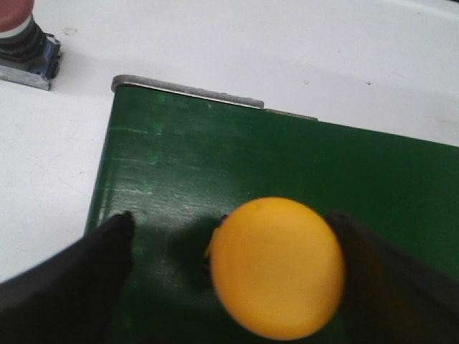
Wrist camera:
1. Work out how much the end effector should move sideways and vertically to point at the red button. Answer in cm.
10.5cm to the left and 7.8cm up
